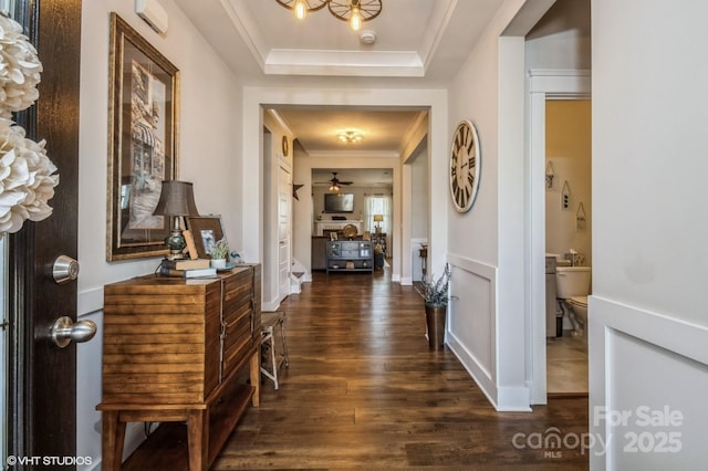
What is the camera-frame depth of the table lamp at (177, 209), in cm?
163.9
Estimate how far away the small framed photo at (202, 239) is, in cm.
206.1
